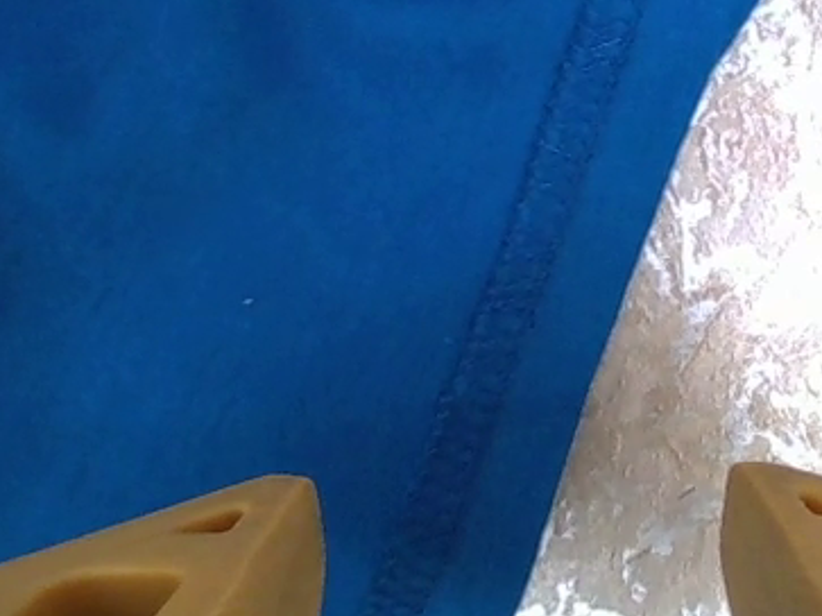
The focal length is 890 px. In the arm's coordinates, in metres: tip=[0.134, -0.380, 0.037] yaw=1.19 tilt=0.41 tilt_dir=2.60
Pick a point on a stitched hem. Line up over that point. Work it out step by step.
Stitched hem: at (417, 553)
Where the gripper would land: (503, 445)
Gap right in the picture ≈ -0.011 m
Gap up in the picture ≈ -0.014 m
Picture right, in the arm's axes = (cos(yaw), sin(yaw)) = (cos(1.19), sin(1.19)) = (0.372, 0.928)
Picture up, in the arm's axes = (-sin(yaw), cos(yaw)) = (-0.928, 0.372)
Move = gap right · picture right + gap up · picture up = -0.011 · (0.372, 0.928) + (-0.014) · (-0.928, 0.372) = (0.009, -0.015) m
Target = tip + move = (0.134, -0.380) + (0.009, -0.015) = (0.143, -0.395) m
Distance to move = √(0.009² + (-0.015)²) = 0.017 m
Lined up already (within 0.02 m)? 0.017 < 0.02, so yes
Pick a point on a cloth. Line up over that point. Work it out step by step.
Cloth: at (268, 7)
Where the gripper would land: (503, 445)
Gap right in the picture ≈ -0.029 m
Gap up in the picture ≈ 0.055 m
Picture right, in the arm's axes = (cos(yaw), sin(yaw)) = (cos(1.19), sin(1.19)) = (0.372, 0.928)
Picture up, in the arm's axes = (-sin(yaw), cos(yaw)) = (-0.928, 0.372)
Move = gap right · picture right + gap up · picture up = -0.029 · (0.372, 0.928) + 0.055 · (-0.928, 0.372) = (-0.062, -0.006) m
Target = tip + move = (0.134, -0.380) + (-0.062, -0.006) = (0.072, -0.386) m
Distance to move = √((-0.062)² + (-0.006)²) = 0.062 m
Lined up already (within 0.02 m)? 0.062 ≥ 0.02, so no
